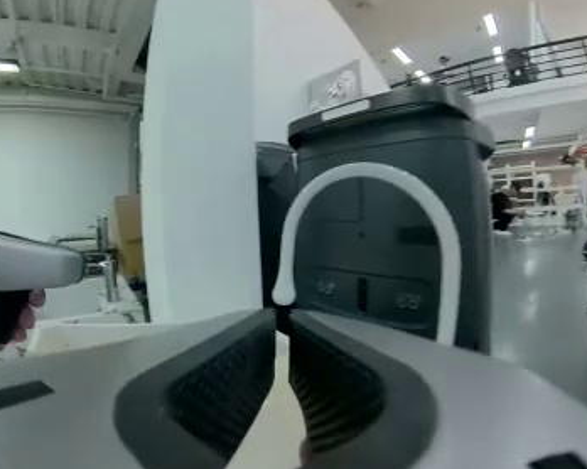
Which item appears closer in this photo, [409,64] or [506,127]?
[506,127]

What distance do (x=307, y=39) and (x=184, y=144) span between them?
2.24 m

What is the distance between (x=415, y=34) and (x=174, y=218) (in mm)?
6008

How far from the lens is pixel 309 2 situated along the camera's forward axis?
1964 mm

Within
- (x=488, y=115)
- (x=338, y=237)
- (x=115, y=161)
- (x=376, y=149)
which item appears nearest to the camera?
(x=376, y=149)

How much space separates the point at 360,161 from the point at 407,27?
226.50 inches

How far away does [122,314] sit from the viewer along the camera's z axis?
637 mm

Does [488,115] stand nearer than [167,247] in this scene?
No

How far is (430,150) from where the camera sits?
495 mm

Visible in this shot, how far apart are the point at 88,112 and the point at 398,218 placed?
4132 mm

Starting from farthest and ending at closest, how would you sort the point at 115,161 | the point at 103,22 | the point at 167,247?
the point at 115,161, the point at 103,22, the point at 167,247

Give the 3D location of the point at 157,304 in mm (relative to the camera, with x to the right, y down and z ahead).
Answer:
(-320, 175, 567)

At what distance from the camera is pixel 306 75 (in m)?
1.98

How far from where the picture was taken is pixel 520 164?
4099 mm

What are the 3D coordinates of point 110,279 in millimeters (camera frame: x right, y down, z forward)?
(-627, 174, 775)

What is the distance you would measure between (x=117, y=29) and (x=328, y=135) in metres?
2.71

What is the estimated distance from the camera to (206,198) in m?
0.54

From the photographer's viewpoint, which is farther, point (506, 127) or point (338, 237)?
point (506, 127)

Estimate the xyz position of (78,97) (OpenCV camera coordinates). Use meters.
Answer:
(-2.968, -1.761, 2.502)

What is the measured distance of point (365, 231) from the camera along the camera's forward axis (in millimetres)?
614

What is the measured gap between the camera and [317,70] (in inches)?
81.96

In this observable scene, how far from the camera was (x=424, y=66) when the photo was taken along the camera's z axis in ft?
14.50

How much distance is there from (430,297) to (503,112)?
5.27 metres
